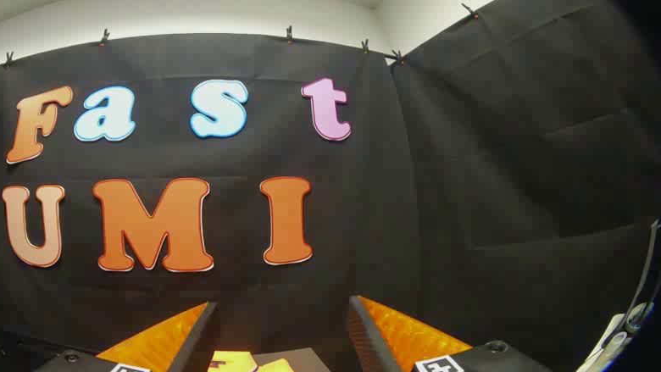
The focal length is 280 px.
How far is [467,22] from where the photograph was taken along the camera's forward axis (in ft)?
2.584

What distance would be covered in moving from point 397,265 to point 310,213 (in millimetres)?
393

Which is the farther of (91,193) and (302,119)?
(302,119)

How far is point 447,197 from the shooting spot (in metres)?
0.925

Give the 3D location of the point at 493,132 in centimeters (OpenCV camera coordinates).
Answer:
(53.4, -19.5, 77.1)

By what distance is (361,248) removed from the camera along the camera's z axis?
92.2 centimetres

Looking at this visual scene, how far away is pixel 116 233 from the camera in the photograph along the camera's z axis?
626mm

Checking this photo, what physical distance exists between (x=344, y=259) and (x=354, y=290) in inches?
5.27

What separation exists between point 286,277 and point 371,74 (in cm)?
98.6

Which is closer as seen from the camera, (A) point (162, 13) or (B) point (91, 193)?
(B) point (91, 193)

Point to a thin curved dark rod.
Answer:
[647, 265]

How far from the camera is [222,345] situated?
2.290ft

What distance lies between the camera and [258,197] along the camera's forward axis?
82.6 cm

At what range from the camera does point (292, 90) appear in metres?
0.960

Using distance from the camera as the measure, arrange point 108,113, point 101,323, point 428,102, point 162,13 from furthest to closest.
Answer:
1. point 162,13
2. point 428,102
3. point 108,113
4. point 101,323

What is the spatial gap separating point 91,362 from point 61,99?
1.146 metres

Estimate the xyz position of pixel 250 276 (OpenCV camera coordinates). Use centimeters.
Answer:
(-23.5, 31.7, 77.5)

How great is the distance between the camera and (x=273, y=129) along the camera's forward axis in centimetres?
89.1
